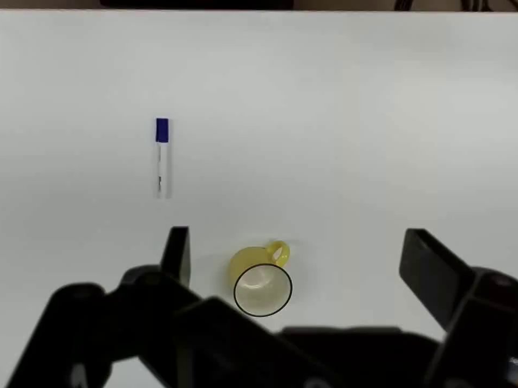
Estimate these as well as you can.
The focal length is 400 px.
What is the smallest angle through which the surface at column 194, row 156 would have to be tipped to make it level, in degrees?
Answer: 0°
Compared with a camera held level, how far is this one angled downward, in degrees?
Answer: 70°
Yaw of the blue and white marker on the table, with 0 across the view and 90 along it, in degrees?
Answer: 86°
